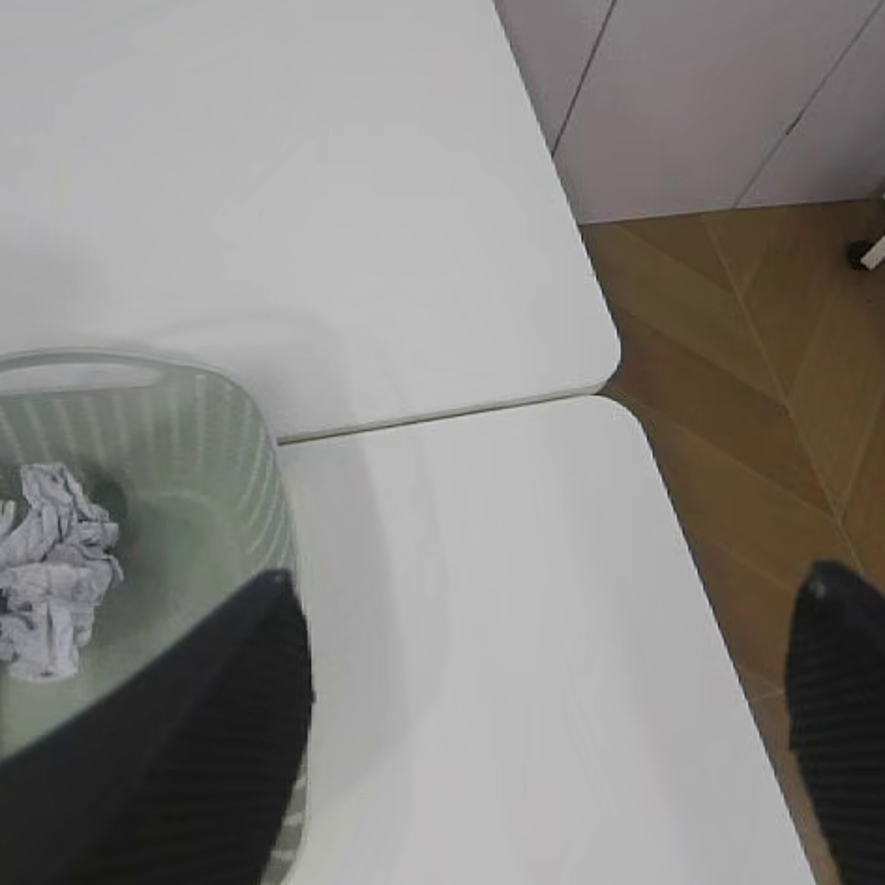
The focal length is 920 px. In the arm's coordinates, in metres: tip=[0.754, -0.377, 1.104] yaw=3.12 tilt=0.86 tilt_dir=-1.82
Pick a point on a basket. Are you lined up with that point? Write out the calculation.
Basket: at (165, 443)
Going straight down, the gripper lands at: (346, 738)
Gap right in the image ≈ -0.090 m
Gap up in the image ≈ 0.120 m
Image right, in the arm's axes = (cos(yaw), sin(yaw)) = (cos(3.12), sin(3.12)) = (-1.000, 0.022)
Image up, in the arm's axes = (-sin(yaw), cos(yaw)) = (-0.022, -1.000)
Move = gap right × image right + gap up × image up = -0.090 × (-1.000, 0.022) + 0.120 × (-0.022, -1.000) = (0.087, -0.122) m
Goal = tip + move = (0.754, -0.377) + (0.087, -0.122) = (0.841, -0.499) m
Length of the move = √(0.087² + (-0.122)²) = 0.150 m
Lined up (within 0.02 m)? 0.150 ≥ 0.02, so no
